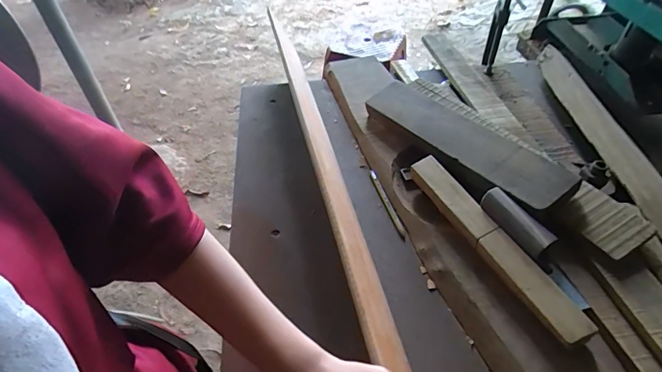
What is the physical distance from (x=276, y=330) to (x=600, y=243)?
42.5 cm

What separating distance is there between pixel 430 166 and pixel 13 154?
504 millimetres

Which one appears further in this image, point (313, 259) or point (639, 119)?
point (639, 119)

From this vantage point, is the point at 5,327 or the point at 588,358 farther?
the point at 588,358

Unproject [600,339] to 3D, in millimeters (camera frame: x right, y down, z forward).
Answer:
(304, 173, 446)

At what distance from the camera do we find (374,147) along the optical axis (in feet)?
2.325

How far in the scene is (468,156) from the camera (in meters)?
0.600

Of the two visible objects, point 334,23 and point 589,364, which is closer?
point 589,364

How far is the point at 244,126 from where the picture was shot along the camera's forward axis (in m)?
0.814

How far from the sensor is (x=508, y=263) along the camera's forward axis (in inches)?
19.03

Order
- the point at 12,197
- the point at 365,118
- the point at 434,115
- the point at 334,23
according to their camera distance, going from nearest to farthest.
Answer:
1. the point at 12,197
2. the point at 434,115
3. the point at 365,118
4. the point at 334,23

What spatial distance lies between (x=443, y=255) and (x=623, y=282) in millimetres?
209

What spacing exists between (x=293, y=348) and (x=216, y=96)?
2077 millimetres

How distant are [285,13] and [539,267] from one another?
2.657 meters

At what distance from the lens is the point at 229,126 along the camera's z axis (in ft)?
6.605

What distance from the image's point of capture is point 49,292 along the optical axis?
221 millimetres

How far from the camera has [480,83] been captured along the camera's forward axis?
826 millimetres

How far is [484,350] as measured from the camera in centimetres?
46.8

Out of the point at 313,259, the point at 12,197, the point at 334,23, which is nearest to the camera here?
the point at 12,197

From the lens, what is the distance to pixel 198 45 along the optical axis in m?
2.533

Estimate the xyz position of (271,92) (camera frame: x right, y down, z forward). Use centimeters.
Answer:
(-13.0, -20.6, 87.0)

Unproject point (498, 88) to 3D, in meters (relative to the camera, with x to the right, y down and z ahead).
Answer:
(0.345, -0.200, 0.813)

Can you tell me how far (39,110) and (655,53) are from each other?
3.183 feet
